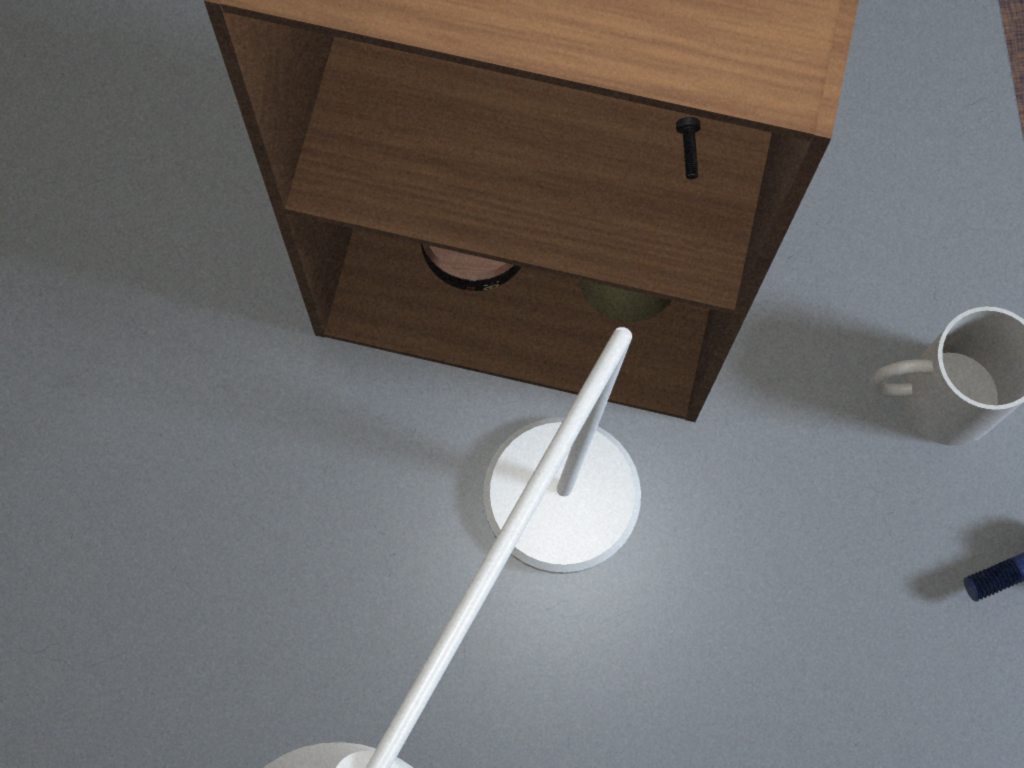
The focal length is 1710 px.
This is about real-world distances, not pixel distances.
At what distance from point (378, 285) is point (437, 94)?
0.891ft

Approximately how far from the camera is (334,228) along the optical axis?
1248mm

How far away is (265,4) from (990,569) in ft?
2.348

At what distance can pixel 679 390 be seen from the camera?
130.2 centimetres

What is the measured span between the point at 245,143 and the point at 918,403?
1.836 feet

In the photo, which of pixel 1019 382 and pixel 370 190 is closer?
pixel 370 190

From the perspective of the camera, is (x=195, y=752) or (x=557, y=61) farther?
(x=195, y=752)

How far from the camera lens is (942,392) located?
121.7cm

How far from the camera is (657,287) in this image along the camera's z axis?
3.428 feet

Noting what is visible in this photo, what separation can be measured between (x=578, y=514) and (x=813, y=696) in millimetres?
216

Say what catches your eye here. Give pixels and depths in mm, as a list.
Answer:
- mug (974, 370): 1313 mm

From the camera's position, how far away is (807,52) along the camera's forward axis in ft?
2.620

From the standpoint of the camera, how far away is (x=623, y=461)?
4.186 ft

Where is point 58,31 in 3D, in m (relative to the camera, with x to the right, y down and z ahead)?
(-0.366, -0.285, 1.382)

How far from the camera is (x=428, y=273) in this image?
1324 mm

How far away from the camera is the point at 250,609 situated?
1.261m

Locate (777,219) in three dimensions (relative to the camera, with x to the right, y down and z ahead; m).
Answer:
(0.138, -0.086, 0.891)
